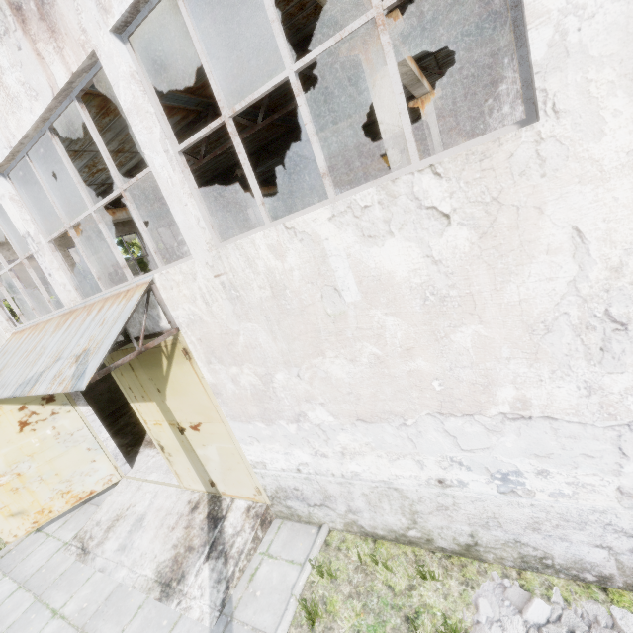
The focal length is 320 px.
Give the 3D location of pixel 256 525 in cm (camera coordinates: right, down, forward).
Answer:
(-117, 408, 618)

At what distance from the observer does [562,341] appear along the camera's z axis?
9.78 feet

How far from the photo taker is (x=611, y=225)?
98.1 inches

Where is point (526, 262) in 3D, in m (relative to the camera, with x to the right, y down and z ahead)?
(1.88, -0.48, 2.84)

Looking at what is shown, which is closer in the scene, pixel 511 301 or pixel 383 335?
pixel 511 301

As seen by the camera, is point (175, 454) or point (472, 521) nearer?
point (472, 521)

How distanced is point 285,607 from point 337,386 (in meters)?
3.73

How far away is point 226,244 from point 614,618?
6.48 meters

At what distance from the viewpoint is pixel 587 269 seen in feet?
8.77

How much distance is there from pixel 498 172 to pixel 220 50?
8944 millimetres

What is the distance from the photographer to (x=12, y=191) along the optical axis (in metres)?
5.89

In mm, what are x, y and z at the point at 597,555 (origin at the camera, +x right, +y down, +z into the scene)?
(3350, 2843, 3768)

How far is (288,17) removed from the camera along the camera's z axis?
25.8 ft

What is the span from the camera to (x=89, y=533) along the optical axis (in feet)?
26.3

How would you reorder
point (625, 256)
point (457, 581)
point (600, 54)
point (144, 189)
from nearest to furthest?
point (600, 54) < point (625, 256) < point (457, 581) < point (144, 189)

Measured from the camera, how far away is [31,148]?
5262 mm

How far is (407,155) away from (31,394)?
26.1 feet

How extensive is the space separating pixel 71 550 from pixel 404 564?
826 centimetres

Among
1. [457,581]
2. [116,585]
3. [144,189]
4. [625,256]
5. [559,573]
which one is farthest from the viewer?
[144,189]

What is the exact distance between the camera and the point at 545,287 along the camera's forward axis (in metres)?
2.86

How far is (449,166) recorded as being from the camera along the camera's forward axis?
2781 millimetres

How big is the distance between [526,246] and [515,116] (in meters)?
13.1
